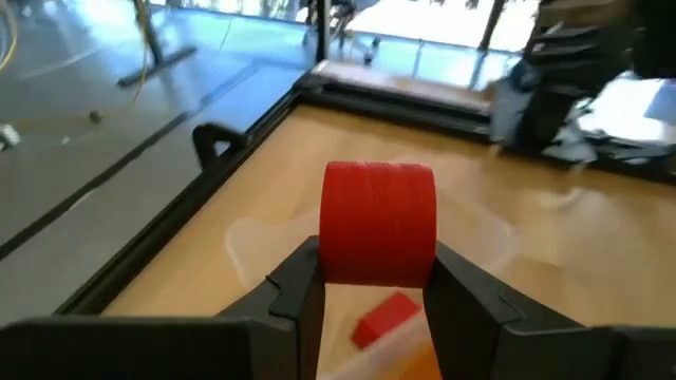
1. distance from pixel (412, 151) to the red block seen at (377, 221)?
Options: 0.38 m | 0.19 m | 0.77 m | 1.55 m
0.38 m
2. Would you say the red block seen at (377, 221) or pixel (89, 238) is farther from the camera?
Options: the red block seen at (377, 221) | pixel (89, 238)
pixel (89, 238)
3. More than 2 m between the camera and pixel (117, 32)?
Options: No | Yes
Yes
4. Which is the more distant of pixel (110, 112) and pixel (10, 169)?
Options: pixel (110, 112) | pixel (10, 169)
pixel (110, 112)
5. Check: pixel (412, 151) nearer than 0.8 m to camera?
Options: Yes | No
Yes
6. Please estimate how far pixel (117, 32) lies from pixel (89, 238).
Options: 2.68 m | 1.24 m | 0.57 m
2.68 m
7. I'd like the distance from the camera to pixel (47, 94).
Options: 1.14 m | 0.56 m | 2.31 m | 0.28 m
2.31 m
